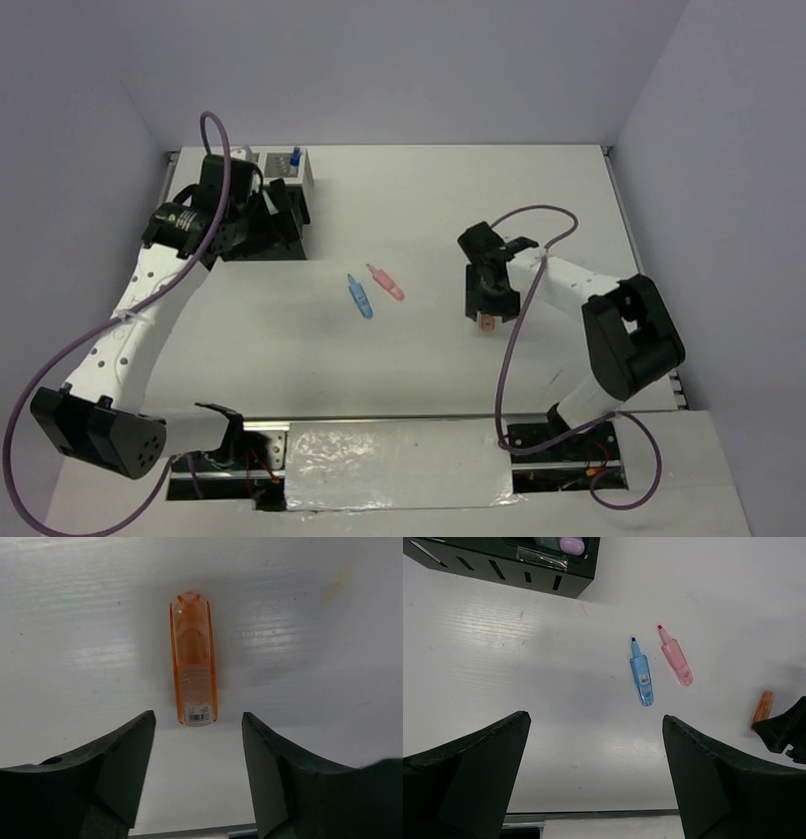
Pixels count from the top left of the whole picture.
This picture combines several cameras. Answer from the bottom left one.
How wide is the translucent orange plastic marker at x=194, y=662 where the fingers would close on it? Use centimetres.
2.4
